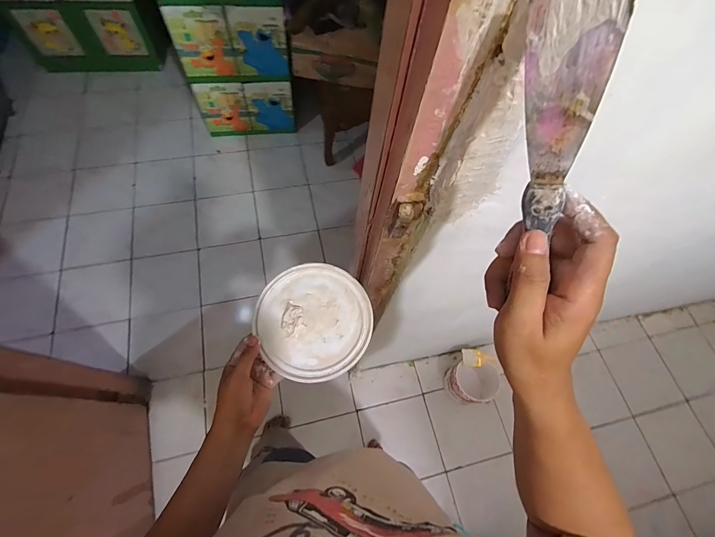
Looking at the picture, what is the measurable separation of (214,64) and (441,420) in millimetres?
1969

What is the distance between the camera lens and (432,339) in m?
1.57

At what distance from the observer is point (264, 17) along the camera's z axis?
150.4cm

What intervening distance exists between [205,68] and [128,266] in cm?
107.5

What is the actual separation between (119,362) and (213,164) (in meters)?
1.15

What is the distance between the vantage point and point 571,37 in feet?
0.61

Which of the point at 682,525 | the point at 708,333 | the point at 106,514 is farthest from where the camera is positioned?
the point at 708,333

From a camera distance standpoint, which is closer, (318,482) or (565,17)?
(565,17)

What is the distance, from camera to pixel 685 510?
141.0 centimetres

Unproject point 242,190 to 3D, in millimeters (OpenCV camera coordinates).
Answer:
(-660, -443, 1920)

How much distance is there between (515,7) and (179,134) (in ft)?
7.86

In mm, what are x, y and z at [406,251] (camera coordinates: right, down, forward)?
(74, -26, 515)

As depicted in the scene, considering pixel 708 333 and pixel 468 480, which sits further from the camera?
pixel 708 333

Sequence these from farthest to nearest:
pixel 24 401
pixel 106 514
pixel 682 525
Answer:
1. pixel 682 525
2. pixel 106 514
3. pixel 24 401

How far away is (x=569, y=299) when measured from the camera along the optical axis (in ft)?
0.71

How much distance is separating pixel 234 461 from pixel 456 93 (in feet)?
1.68

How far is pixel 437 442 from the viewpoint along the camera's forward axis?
4.840ft

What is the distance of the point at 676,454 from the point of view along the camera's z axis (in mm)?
1468

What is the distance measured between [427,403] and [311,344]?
46.84 inches

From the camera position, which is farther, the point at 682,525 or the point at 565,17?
the point at 682,525

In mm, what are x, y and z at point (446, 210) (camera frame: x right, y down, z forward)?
(101, -66, 382)

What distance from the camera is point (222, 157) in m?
2.01

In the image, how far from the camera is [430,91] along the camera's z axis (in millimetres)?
259
